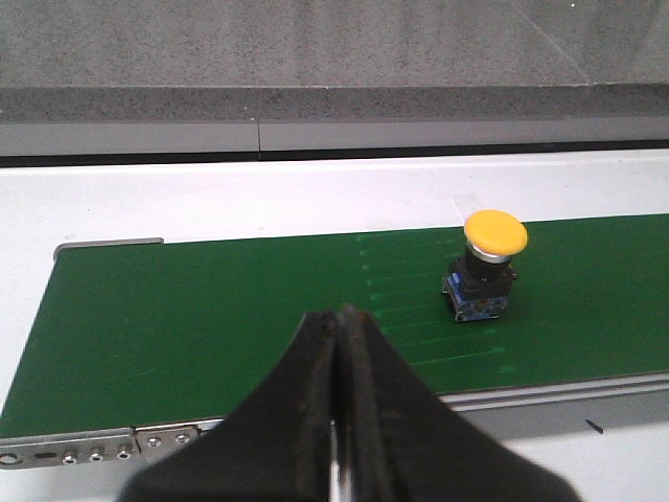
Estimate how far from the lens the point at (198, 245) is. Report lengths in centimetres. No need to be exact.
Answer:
approximately 40cm
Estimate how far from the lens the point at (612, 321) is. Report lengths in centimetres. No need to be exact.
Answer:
approximately 36cm
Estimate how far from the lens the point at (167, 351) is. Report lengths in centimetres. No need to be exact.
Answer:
approximately 32cm
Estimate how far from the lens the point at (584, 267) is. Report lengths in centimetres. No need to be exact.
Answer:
approximately 40cm
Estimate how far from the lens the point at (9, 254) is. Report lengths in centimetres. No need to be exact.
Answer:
approximately 47cm
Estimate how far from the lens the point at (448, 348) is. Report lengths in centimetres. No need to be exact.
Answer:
approximately 34cm
